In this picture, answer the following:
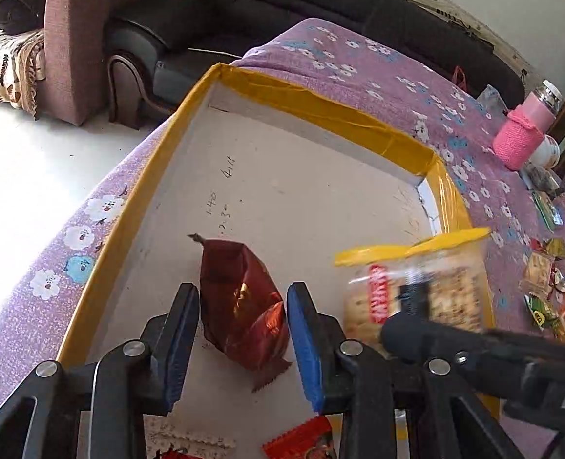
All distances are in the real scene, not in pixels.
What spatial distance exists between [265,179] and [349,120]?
0.319 ft

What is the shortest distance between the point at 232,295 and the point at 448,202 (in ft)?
0.689

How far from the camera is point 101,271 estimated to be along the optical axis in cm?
10.3

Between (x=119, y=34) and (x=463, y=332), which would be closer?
(x=463, y=332)

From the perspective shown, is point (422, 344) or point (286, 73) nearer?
point (422, 344)

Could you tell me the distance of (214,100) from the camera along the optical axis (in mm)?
217

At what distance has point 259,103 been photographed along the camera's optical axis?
9.06 inches

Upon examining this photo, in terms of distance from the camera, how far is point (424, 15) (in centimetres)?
109.8

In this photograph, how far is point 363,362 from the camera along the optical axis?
0.076 metres

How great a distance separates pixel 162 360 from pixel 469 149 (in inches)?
18.00

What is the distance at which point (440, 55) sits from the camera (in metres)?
1.156

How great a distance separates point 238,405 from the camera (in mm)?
122

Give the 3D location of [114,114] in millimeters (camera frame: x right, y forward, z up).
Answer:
(-766, 1158, 533)

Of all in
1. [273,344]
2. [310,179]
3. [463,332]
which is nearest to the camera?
[463,332]

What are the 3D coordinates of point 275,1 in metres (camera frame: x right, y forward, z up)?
(0.006, 1.122, 1.063)

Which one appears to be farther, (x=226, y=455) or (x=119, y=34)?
(x=119, y=34)

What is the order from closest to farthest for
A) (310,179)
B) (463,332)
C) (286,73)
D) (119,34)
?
1. (463,332)
2. (310,179)
3. (286,73)
4. (119,34)

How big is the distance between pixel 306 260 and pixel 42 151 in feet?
4.470

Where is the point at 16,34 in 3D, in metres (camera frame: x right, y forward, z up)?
(-1.309, 0.814, 0.987)

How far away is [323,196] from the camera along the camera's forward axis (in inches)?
8.70

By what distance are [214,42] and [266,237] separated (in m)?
1.226

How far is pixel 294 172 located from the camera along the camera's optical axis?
223 mm

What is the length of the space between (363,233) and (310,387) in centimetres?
15.4
